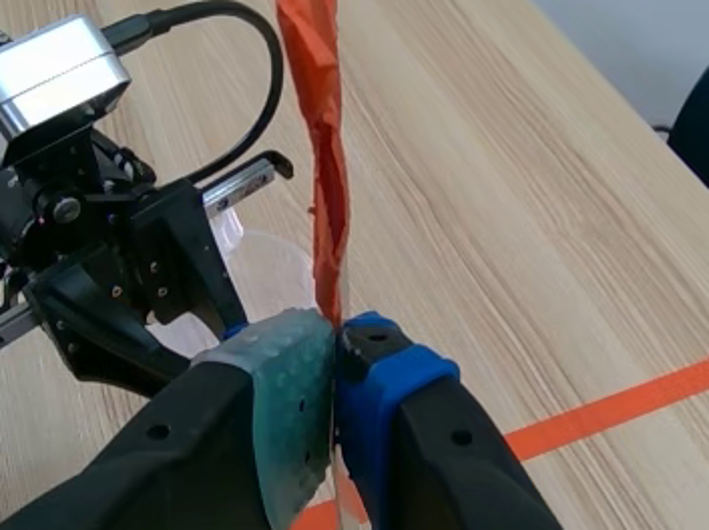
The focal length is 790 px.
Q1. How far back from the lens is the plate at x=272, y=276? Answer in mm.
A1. 560

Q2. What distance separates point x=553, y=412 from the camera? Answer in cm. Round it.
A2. 48

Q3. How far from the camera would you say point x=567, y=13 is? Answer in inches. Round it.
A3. 43

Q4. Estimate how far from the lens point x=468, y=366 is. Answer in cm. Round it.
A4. 51

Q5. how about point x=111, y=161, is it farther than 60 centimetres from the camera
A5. no

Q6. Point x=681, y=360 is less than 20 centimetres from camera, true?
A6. no

